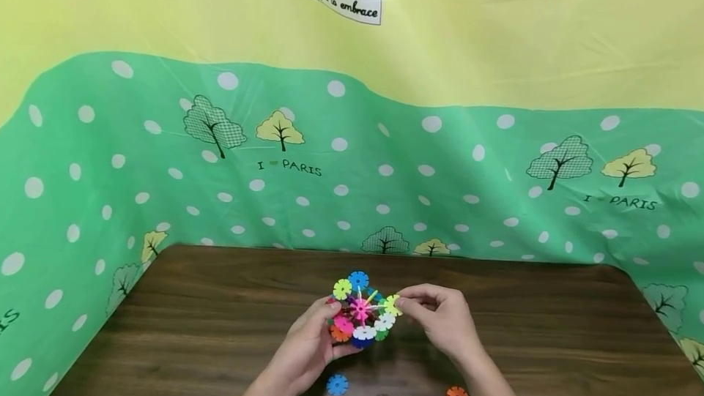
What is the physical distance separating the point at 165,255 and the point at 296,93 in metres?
0.512

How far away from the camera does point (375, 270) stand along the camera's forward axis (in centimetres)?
69.6

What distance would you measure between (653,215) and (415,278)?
1.448 ft

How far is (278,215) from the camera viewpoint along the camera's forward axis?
70.5cm

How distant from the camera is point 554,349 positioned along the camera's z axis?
0.537m

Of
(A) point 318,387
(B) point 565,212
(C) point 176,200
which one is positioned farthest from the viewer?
(C) point 176,200

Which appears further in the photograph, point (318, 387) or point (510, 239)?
point (510, 239)

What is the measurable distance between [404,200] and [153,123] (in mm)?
441

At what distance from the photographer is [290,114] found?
52.7cm

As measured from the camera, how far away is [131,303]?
666mm

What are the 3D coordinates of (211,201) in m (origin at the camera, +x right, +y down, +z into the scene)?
(-0.274, 0.006, 0.695)

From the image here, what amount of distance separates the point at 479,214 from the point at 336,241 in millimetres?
315

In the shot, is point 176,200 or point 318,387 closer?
point 318,387

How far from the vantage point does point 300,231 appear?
0.738 meters

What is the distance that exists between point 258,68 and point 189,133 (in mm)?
181

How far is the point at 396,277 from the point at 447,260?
0.141 metres

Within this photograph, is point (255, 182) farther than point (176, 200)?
No

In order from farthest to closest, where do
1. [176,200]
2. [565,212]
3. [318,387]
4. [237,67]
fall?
[176,200], [565,212], [318,387], [237,67]

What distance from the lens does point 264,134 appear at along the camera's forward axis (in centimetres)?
56.4

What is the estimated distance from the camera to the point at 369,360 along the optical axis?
559mm

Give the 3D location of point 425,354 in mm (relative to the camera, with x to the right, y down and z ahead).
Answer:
(122, 288, 563)

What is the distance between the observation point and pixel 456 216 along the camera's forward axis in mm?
613

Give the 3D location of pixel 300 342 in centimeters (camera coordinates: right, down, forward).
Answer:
(-6.3, 20.1, 44.1)
